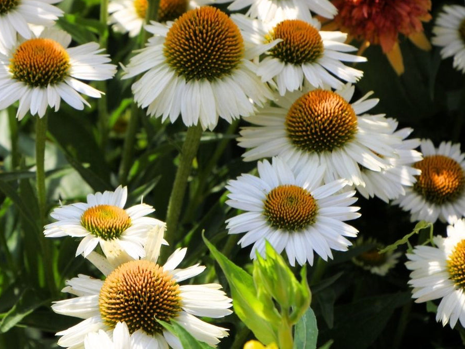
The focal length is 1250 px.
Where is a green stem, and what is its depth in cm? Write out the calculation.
Location: (181, 180)
Endpoints: (168, 242), (197, 123)
Size in pixels = √((197 - 168)² + (242 - 123)²) = 122 px
True size ≈ 5.5 cm
Distance = focal length · true size / size in pixels = 1250 · 5.5 / 122 = 56.4 cm
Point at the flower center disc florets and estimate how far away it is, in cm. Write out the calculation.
Location: (203, 45)
Endpoints: (163, 51), (243, 39)
Size in pixels = √((243 - 163)² + (51 - 39)²) = 81 px
True size ≈ 3.6 cm
Distance = focal length · true size / size in pixels = 1250 · 3.6 / 81 = 55.6 cm
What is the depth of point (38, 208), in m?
0.597
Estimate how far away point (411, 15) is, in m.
0.618
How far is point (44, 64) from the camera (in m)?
0.553
